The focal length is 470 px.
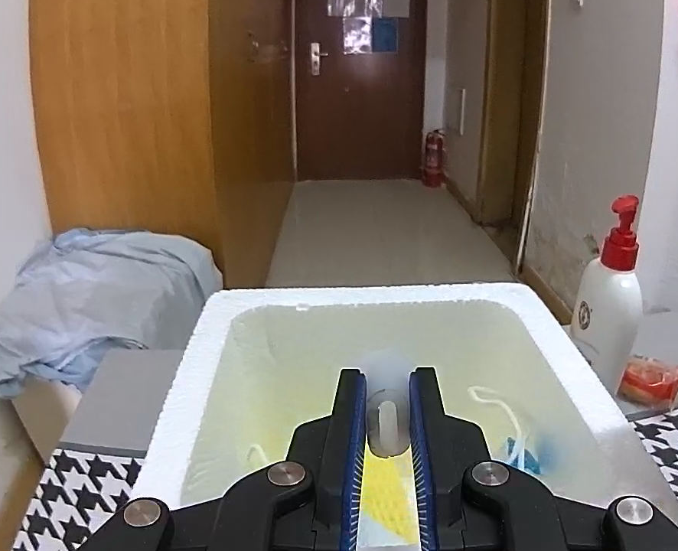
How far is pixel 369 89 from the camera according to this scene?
353.3cm

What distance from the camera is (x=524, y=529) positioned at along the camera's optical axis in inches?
2.49

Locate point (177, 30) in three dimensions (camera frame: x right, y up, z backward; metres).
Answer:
(-0.447, 0.648, -1.092)

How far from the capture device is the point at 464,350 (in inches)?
9.95

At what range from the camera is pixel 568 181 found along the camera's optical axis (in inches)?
66.56

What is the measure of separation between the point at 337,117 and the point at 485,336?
142.81 inches

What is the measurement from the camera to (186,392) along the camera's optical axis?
0.592 ft

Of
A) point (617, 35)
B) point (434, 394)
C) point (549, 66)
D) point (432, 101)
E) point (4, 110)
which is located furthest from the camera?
point (432, 101)

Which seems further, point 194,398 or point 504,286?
point 504,286

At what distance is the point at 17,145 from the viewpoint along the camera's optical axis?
43.41 inches

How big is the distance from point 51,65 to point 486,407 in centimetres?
144.6

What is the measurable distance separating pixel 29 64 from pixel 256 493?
1529mm

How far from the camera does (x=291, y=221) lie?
2.981 metres

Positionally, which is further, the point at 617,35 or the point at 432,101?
the point at 432,101

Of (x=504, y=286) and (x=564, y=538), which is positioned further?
(x=504, y=286)

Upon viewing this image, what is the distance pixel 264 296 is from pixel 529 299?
0.144 metres

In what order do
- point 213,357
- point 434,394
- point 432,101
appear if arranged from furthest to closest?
point 432,101 > point 213,357 > point 434,394

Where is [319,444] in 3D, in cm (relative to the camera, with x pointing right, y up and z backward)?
(-0.5, -3.5, -9.4)

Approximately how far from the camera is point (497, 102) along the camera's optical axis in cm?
251.9

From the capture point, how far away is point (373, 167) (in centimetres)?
381.6

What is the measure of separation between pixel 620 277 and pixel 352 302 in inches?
7.92

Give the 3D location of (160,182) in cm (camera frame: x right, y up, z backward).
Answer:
(-52.3, 26.4, -128.4)

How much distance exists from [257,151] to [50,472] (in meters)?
1.820
